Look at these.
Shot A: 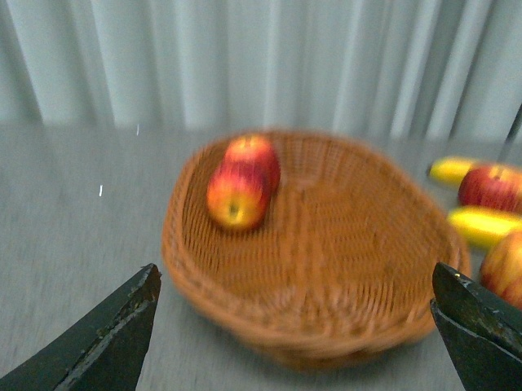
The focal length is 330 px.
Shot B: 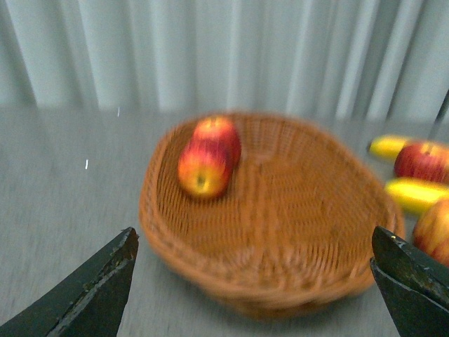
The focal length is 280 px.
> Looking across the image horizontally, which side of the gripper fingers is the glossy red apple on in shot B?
Right
